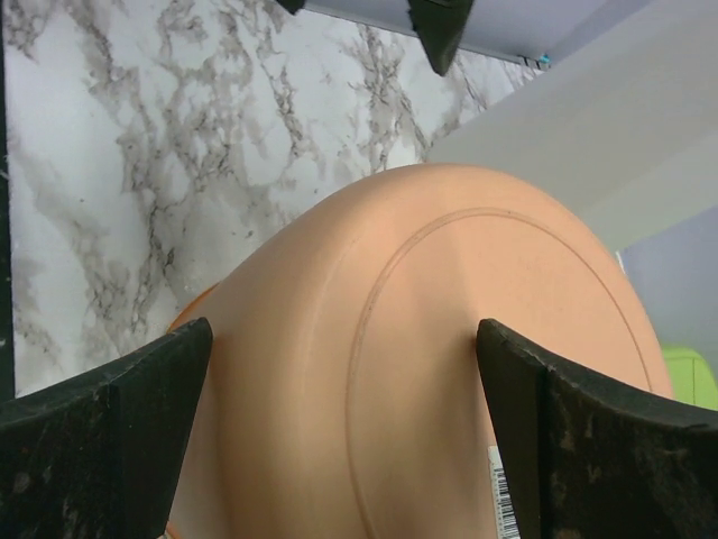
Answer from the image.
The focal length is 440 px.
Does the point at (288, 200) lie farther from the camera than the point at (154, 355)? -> yes
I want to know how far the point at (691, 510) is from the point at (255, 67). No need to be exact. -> 466 millimeters
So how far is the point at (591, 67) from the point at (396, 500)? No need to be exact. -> 365 millimeters
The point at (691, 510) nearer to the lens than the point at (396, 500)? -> yes
